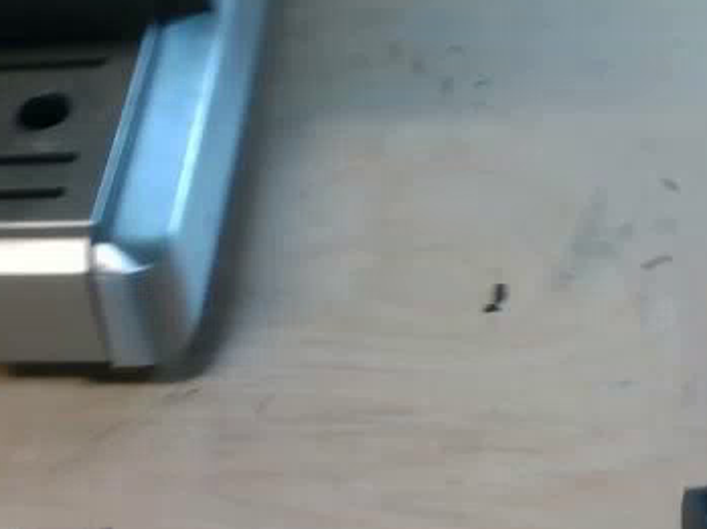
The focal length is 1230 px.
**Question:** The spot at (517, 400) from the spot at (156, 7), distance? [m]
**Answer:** 0.193 m

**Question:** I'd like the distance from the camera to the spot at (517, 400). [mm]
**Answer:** 386 mm

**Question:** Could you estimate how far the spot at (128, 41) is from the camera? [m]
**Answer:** 0.442 m

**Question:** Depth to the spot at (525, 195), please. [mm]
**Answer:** 444 mm

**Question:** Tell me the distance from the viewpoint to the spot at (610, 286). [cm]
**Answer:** 41.1 cm

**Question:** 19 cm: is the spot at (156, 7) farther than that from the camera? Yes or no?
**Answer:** yes

